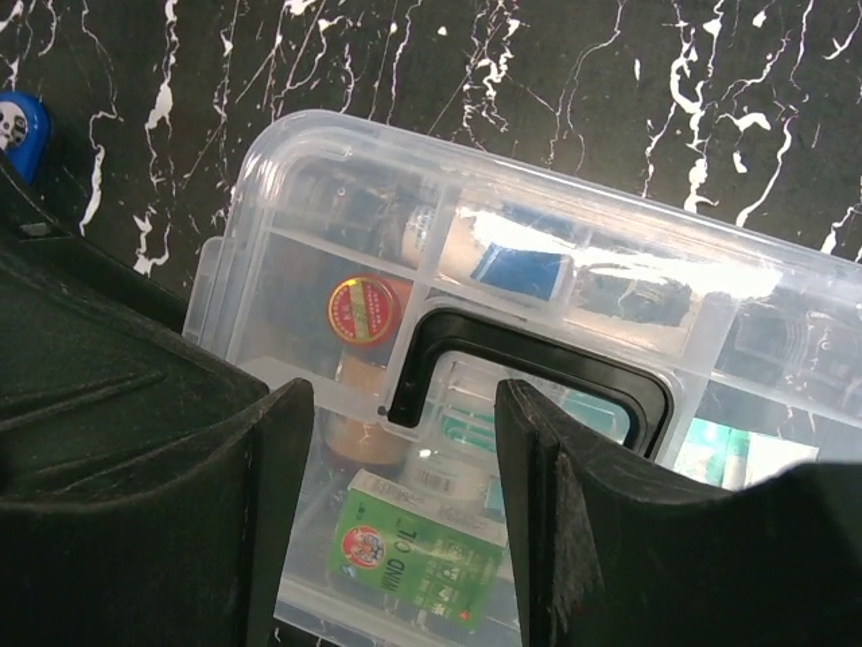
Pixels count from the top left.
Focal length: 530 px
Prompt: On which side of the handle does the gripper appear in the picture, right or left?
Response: Left

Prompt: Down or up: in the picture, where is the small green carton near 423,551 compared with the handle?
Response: Down

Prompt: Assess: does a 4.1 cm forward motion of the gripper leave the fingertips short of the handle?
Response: No

